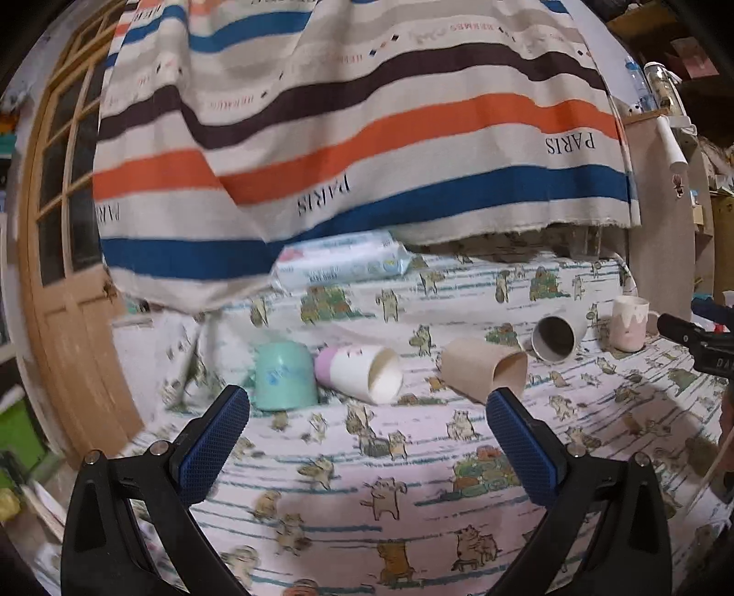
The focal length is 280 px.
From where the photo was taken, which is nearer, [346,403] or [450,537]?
[450,537]

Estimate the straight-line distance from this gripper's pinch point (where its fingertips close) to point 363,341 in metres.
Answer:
0.313

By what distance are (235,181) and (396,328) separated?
35.3 centimetres

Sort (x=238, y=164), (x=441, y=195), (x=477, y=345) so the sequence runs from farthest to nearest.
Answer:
(x=441, y=195) > (x=238, y=164) > (x=477, y=345)

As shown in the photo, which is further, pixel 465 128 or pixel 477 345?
pixel 465 128

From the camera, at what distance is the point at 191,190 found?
0.334 metres

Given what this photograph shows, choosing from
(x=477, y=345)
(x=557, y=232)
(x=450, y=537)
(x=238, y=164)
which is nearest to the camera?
(x=450, y=537)

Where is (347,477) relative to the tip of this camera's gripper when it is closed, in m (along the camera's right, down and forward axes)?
(-0.018, 0.129, 0.104)

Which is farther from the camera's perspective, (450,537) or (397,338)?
(397,338)

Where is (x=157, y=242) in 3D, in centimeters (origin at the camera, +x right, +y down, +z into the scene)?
(-32.1, -9.8, 34.0)

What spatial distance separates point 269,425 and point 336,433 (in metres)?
0.095

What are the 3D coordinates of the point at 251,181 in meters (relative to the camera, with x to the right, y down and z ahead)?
(-0.185, -0.203, 0.399)

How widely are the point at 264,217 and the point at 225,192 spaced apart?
0.300 ft

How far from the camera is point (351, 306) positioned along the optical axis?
42.8 cm

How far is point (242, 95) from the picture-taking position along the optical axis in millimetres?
385

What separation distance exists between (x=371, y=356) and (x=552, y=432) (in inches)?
10.94

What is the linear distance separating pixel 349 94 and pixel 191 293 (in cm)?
44.5

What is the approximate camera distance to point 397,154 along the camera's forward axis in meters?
0.430

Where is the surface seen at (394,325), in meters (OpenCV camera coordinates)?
(0.044, 0.029, 0.442)

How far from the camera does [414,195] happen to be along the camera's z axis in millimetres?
455

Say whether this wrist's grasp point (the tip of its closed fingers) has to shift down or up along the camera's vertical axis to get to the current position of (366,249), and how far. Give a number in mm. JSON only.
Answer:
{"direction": "up", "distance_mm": 120}

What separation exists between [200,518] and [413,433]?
244 millimetres

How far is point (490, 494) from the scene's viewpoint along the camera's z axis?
186 millimetres

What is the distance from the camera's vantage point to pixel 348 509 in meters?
0.196

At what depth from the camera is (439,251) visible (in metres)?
0.574

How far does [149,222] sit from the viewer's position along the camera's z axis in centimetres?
32.6

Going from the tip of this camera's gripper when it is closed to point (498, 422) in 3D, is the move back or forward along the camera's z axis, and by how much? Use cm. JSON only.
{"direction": "back", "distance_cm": 3.7}
